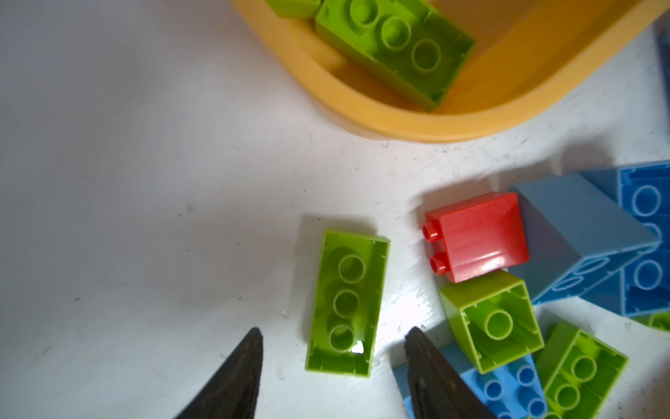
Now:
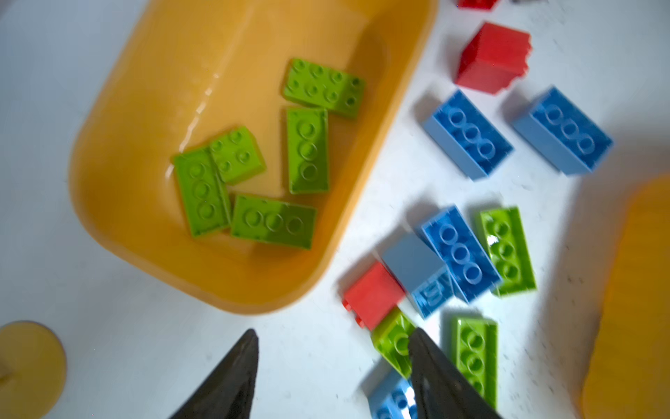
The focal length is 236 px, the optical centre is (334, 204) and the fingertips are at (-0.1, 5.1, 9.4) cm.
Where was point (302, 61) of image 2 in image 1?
out of view
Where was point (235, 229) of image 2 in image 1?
[324, 15]
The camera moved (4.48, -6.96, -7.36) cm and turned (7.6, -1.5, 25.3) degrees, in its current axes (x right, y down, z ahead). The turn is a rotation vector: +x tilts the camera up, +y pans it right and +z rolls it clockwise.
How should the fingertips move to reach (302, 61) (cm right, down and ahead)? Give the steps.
In image 1: out of view, so can't triangulate
Estimated depth ≈ 19.4 cm
Right of the camera ≈ -2.6 cm
Down from the camera ≈ -11.0 cm
Offset = (right, down, depth) - fingertips = (-2.6, -11.0, 19.4) - (-0.1, 5.1, 9.4) = (-2.5, -16.1, 10.0) cm
Between the fingers? no
